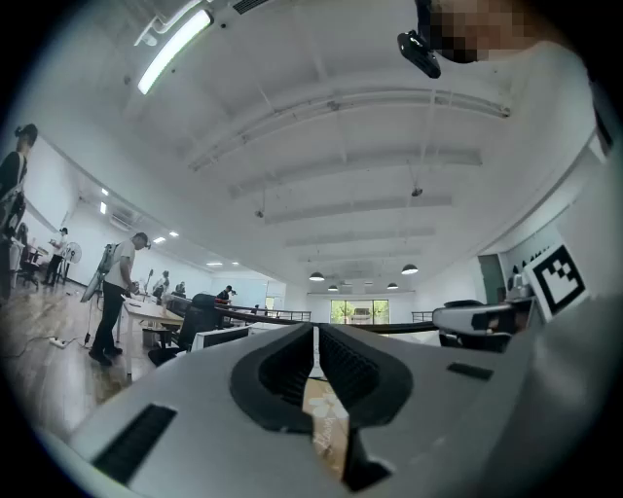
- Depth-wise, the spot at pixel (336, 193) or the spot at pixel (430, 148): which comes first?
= spot at pixel (430, 148)
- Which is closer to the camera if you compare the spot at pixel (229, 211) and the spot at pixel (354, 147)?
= spot at pixel (354, 147)
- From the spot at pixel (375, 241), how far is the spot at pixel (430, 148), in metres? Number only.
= 3.42
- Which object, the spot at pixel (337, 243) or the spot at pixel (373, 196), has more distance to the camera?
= spot at pixel (337, 243)
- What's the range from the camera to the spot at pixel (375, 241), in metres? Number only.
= 4.97
